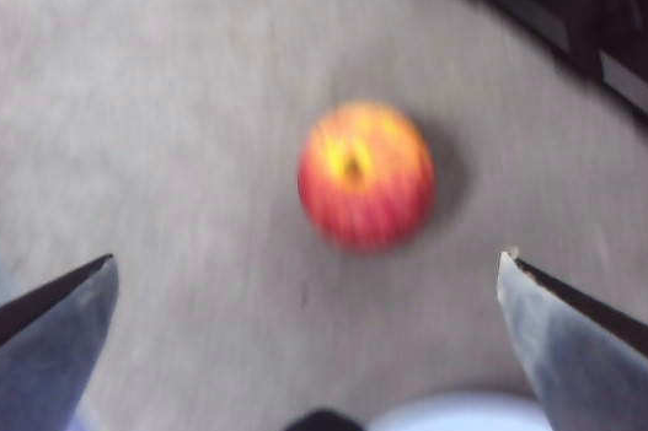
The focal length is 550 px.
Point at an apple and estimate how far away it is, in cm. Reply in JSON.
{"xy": [368, 167], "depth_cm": 27.5}
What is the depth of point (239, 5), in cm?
40.2
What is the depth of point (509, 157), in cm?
32.0
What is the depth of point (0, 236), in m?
0.41
